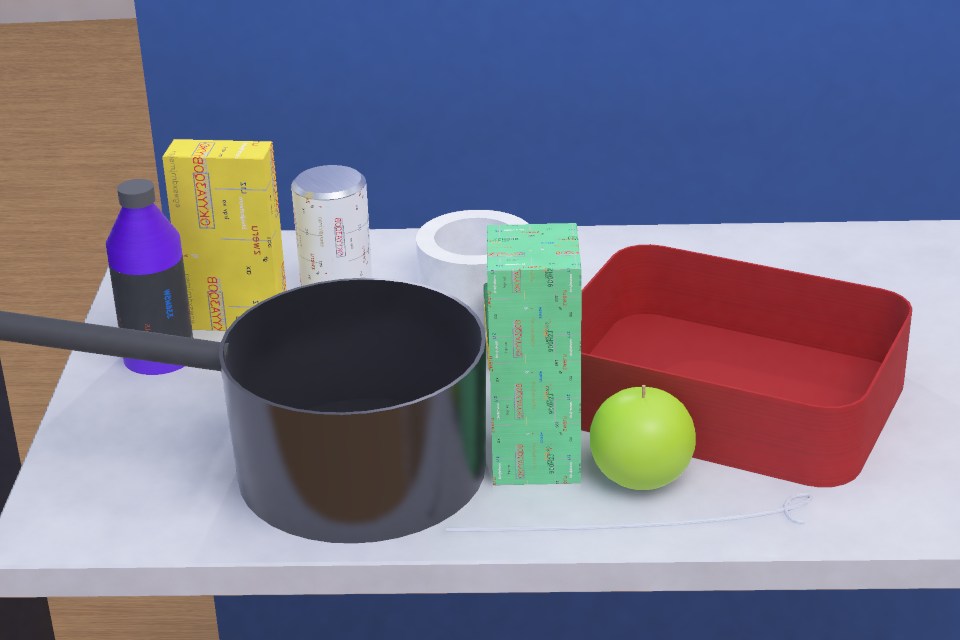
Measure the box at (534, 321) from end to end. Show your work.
Actual size: about 20.1 cm
Endpoints: (534, 224), (534, 484)
Size in the image = 484 - 224 = 260 px
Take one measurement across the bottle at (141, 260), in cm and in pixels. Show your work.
Actual size: about 6.1 cm
Endpoints: (109, 265), (182, 255)
Size in the image = sqrt((182 - 109)^2 + (265 - 255)^2) = 74 px
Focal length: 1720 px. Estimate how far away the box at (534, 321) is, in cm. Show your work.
Distance from the camera = focal length * actual size / size in the image = 1720 * 20.1 / 260 = 133.0 cm
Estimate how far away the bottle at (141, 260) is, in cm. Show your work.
Distance from the camera = focal length * actual size / size in the image = 1720 * 6.1 / 74 = 141.8 cm
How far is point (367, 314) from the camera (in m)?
1.386
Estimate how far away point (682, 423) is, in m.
1.278
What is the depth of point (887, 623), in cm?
222.9
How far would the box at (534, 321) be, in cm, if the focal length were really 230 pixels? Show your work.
Distance from the camera = focal length * actual size / size in the image = 230 * 20.1 / 260 = 17.8 cm
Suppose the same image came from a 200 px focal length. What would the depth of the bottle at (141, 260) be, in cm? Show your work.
Distance from the camera = focal length * actual size / size in the image = 200 * 6.1 / 74 = 16.5 cm
